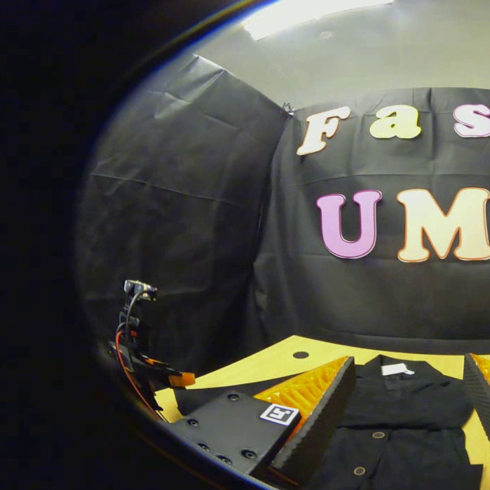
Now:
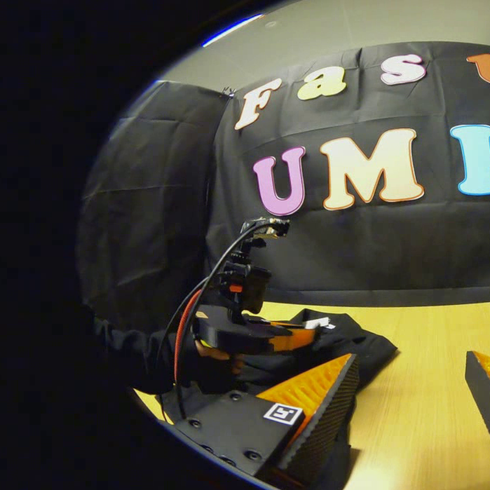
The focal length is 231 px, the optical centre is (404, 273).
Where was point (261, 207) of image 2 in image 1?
[321, 245]
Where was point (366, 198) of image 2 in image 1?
[441, 254]
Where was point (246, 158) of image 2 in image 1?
[308, 189]
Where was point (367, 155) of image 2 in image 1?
[444, 212]
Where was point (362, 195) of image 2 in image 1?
[438, 251]
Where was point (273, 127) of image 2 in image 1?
[343, 162]
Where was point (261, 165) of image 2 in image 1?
[327, 200]
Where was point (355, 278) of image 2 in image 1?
[418, 327]
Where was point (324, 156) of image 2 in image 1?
[400, 205]
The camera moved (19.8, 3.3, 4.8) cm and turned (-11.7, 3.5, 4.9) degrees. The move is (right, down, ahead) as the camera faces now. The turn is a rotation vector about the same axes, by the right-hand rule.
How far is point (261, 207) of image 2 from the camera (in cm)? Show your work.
Same point in image 1: (321, 245)
Lens distortion: too large to triangulate
Depth by eye ≈ 80.9 cm
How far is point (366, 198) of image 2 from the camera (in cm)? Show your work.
Same point in image 1: (441, 254)
Lens distortion: too large to triangulate
Depth by eye ≈ 76.0 cm
